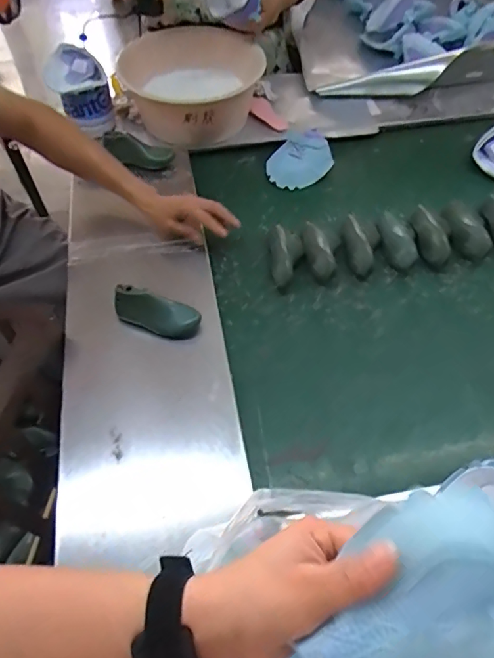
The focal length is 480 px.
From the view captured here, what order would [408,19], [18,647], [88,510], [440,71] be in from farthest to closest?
[408,19], [440,71], [88,510], [18,647]

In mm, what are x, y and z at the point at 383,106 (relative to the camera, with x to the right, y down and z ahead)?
(311, -506, 1091)

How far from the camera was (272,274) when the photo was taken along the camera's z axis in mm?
848

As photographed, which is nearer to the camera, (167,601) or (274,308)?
(167,601)

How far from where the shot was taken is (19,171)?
1.376m

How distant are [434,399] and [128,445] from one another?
451 mm

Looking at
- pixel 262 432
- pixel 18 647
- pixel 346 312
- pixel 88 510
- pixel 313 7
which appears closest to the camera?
pixel 18 647

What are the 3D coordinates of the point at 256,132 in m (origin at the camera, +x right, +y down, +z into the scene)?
(0.022, -0.446, 1.089)

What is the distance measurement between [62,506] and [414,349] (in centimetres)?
55.6

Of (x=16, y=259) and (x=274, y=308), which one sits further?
(x=16, y=259)

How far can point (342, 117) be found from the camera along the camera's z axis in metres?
1.073

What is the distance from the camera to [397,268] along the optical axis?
85.8 centimetres

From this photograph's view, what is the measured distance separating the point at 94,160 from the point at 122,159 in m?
0.106

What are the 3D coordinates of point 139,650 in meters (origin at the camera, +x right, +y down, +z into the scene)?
(-0.060, 0.179, 0.267)

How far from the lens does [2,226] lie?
93.6 cm

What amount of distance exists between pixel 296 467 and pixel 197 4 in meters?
0.987

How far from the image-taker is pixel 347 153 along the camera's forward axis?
1029 mm

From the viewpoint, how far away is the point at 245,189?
39.83 inches

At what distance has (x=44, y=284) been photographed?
3.051 ft

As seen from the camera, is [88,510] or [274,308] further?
[274,308]

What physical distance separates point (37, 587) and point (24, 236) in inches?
31.28

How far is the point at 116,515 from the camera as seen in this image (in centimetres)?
61.9

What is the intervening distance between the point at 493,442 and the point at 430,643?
54.7 centimetres
